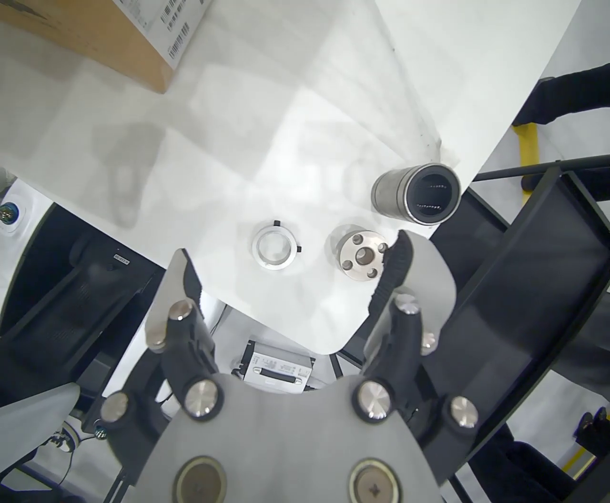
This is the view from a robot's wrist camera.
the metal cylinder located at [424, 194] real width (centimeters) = 4.9
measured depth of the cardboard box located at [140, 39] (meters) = 0.156
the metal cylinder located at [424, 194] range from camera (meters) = 0.219
